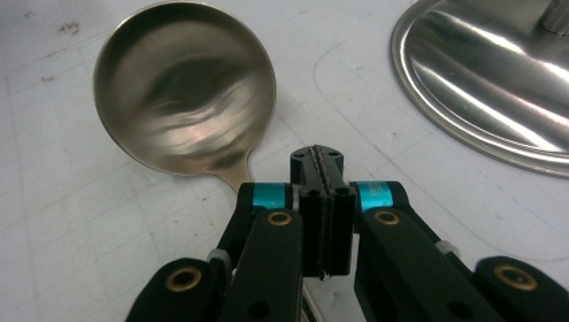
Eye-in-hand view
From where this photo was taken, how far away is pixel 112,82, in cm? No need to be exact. Depth: 9cm.
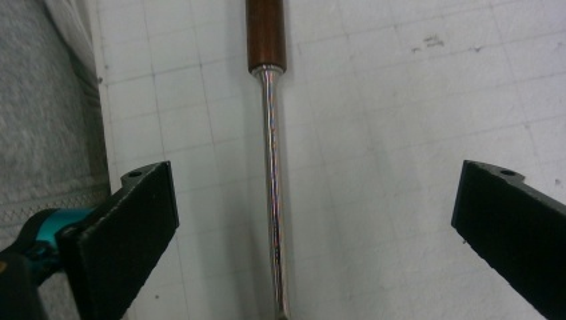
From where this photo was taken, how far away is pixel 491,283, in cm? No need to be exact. Depth: 12cm.
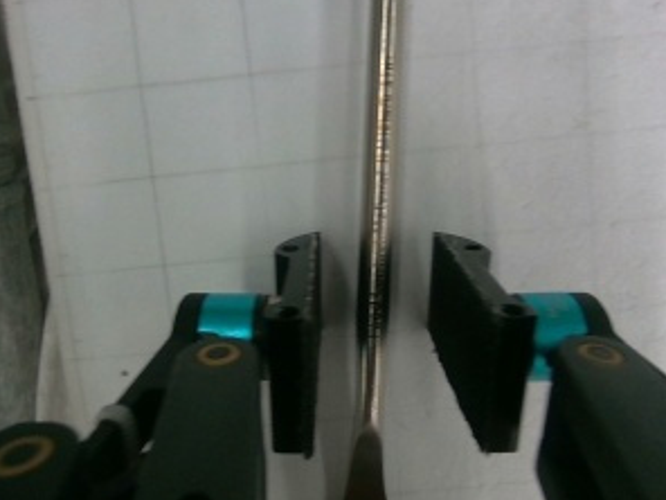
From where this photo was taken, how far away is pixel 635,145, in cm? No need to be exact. Depth: 11cm.
